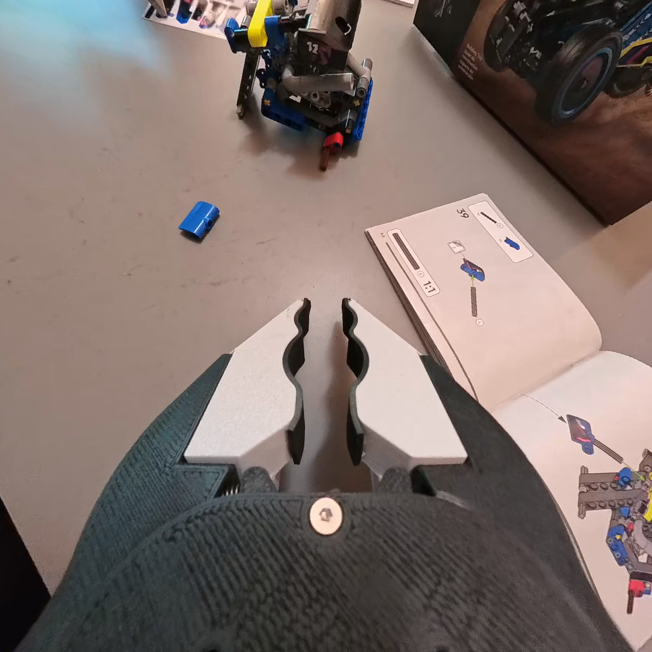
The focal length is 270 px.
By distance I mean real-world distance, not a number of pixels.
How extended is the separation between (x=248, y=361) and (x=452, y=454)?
0.064 m

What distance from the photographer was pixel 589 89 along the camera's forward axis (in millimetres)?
181

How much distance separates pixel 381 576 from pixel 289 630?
1.5cm

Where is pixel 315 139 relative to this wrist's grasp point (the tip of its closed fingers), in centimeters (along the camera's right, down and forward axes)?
(-0.8, -12.9, 5.8)

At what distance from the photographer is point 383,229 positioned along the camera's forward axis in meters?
0.189

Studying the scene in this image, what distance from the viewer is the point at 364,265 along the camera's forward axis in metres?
0.183

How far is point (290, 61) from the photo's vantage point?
174mm

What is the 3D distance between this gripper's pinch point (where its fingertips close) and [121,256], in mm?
129

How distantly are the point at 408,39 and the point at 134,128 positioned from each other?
0.258 meters

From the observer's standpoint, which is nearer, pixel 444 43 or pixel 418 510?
pixel 418 510

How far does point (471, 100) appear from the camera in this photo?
0.242m

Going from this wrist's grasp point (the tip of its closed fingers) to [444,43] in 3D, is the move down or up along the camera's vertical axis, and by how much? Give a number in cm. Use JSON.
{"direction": "up", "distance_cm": 23.5}

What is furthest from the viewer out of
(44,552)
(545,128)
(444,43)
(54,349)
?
(444,43)

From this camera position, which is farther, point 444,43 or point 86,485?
point 444,43

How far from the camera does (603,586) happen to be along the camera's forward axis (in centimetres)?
13.1

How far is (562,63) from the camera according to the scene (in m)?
0.185

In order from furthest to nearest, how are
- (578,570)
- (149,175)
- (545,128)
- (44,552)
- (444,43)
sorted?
(444,43) → (545,128) → (149,175) → (44,552) → (578,570)

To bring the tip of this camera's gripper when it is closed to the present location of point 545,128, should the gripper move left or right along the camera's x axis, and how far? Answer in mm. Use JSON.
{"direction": "right", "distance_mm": 169}

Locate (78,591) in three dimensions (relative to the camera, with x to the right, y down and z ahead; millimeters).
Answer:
(-40, 43, 44)

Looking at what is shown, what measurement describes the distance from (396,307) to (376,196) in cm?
8.7

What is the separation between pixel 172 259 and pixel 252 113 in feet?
0.444

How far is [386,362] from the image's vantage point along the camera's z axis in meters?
0.091

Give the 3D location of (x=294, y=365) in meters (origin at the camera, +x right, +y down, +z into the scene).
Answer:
(-0.012, 0.015, 0.105)

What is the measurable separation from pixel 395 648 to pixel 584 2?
0.307 metres

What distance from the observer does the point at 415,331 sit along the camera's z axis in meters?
0.172

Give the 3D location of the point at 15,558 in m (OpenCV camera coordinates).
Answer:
(-0.139, 0.104, 0.122)
